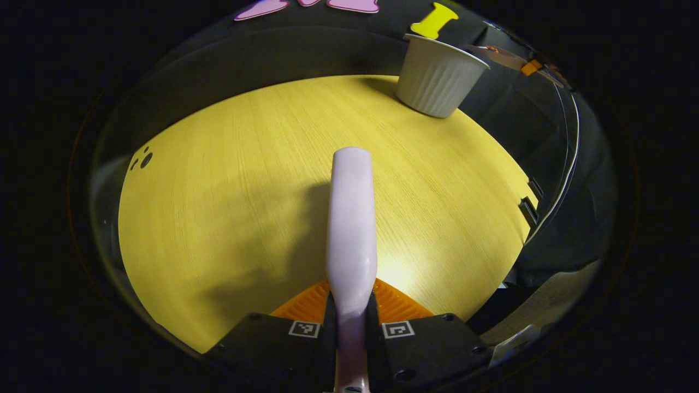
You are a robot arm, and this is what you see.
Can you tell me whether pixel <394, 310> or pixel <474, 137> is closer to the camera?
pixel <394, 310>
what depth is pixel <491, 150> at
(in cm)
around 33.7 cm
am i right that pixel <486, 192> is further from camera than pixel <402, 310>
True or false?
true
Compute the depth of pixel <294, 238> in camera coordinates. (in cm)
around 18.2 cm
